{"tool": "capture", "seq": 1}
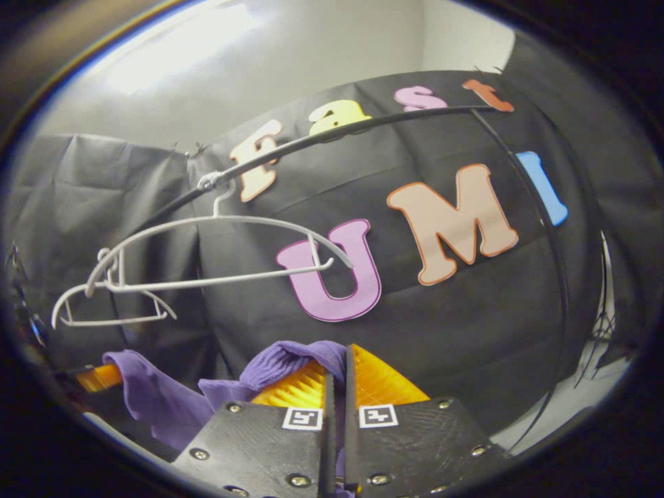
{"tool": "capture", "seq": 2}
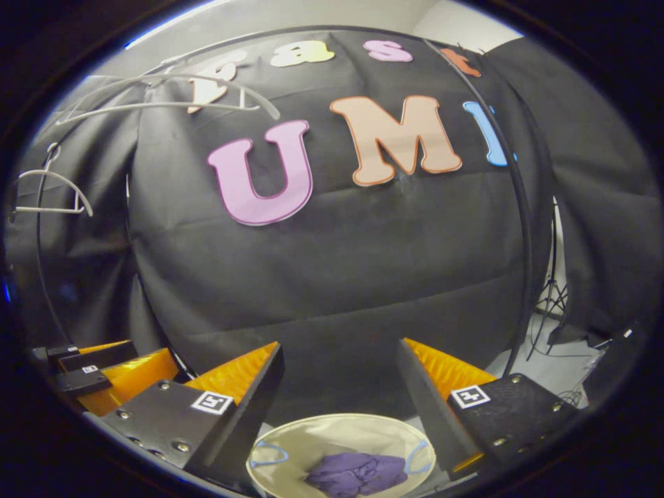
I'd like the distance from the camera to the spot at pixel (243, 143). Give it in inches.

19.8 inches.

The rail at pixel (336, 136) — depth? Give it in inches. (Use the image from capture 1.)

11.1 inches.

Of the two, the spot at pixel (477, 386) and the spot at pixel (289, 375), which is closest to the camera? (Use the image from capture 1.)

The spot at pixel (289, 375).

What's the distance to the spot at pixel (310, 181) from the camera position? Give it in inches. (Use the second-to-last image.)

26.1 inches.

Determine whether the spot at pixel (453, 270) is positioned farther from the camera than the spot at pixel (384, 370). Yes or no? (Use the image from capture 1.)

Yes.

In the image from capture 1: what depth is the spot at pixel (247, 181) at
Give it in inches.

29.3 inches.

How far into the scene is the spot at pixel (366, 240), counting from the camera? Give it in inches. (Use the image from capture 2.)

20.5 inches.

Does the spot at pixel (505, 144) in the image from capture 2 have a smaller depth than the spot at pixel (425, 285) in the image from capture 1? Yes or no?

Yes.

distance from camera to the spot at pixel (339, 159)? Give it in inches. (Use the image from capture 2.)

19.8 inches.

